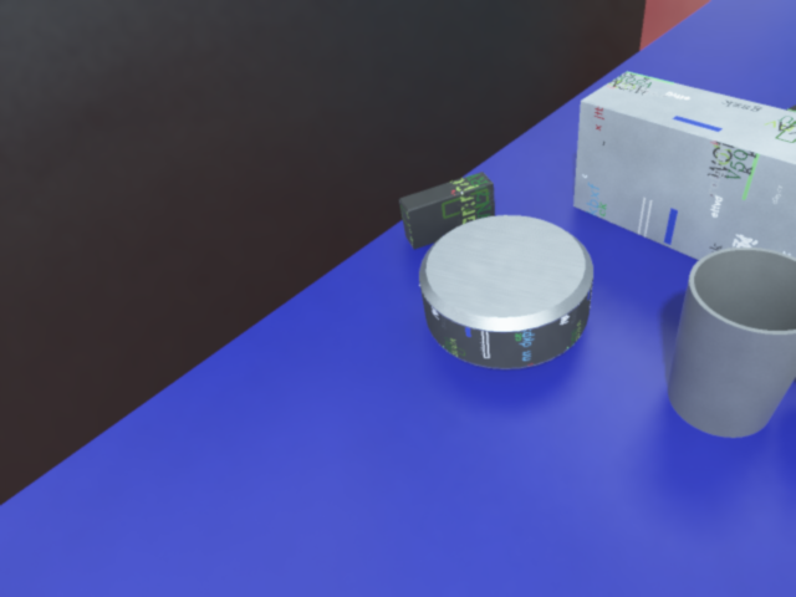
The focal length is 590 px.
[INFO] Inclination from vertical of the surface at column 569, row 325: 0°
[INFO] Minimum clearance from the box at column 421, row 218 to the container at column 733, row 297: 14.3 cm
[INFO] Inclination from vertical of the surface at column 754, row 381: 2°
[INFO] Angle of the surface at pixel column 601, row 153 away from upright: 0°
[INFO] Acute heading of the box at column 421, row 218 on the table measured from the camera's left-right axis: 20°
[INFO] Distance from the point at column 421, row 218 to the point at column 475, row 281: 8.0 cm
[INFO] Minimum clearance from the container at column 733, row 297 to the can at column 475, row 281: 4.2 cm
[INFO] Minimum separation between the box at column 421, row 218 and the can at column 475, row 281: 3.0 cm
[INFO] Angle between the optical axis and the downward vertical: 47°
